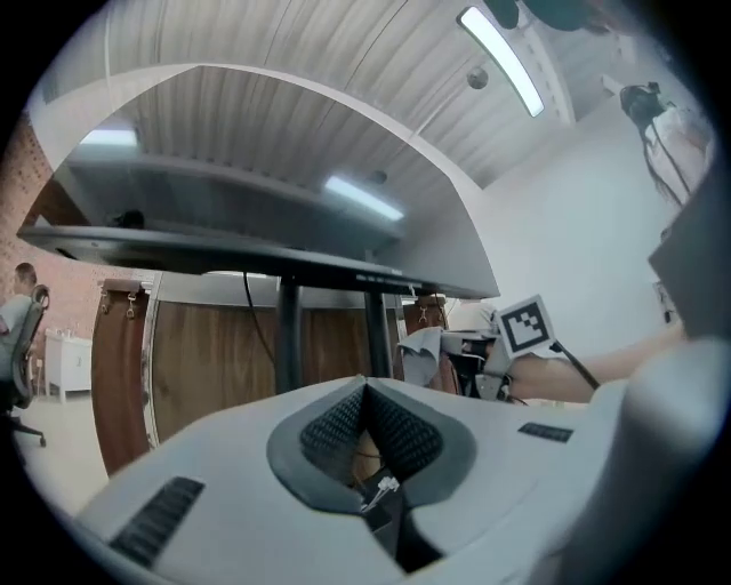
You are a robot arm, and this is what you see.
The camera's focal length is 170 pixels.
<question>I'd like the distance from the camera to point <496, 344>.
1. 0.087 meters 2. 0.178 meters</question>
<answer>2.</answer>
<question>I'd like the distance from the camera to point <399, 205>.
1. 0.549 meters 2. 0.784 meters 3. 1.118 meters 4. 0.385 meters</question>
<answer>4.</answer>
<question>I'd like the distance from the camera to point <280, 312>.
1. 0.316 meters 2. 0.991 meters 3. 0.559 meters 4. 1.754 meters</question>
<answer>1.</answer>
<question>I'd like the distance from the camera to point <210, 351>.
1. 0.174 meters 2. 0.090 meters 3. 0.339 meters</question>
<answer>3.</answer>
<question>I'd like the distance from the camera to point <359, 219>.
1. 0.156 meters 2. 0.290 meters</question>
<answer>2.</answer>
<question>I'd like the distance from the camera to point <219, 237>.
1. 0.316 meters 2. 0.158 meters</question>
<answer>2.</answer>
